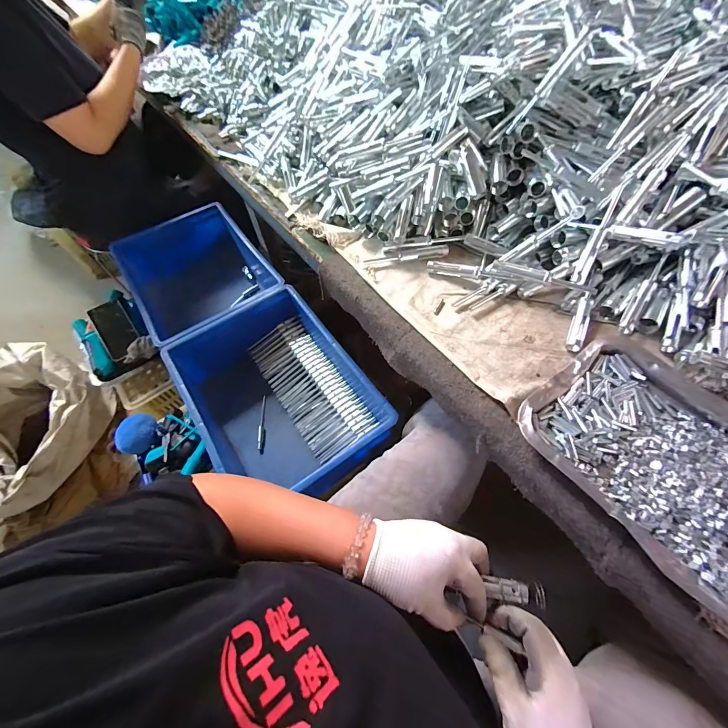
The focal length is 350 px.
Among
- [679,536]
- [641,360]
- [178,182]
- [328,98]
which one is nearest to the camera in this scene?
[679,536]

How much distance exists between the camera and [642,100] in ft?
1.545

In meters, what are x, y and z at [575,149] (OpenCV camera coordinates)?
(0.310, -0.315, 0.510)

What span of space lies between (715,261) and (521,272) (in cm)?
22.0

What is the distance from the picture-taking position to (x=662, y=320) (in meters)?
0.440

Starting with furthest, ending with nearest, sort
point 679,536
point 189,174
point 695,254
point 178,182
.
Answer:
point 189,174 → point 178,182 → point 695,254 → point 679,536

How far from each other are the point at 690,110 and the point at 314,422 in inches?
28.89

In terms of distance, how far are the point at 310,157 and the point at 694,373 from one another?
25.87 inches

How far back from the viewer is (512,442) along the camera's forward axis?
15.03 inches

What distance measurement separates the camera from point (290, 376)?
2.439 feet

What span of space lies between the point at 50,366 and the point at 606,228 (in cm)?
115.1

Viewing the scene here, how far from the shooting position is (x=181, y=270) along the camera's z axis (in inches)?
35.99

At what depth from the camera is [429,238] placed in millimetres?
536

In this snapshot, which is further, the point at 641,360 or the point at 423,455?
the point at 423,455

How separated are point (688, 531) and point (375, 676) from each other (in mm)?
304

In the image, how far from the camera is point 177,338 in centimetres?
69.3

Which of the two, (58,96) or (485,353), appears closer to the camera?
(485,353)

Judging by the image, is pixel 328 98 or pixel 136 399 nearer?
pixel 328 98

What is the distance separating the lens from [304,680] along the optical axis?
0.654ft

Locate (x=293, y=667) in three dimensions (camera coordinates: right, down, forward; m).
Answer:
(-0.041, 0.175, 0.201)

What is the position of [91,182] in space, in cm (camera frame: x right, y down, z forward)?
(-72.2, -48.2, 92.1)

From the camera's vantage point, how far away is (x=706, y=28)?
0.468 metres

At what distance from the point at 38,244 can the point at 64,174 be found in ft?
2.584
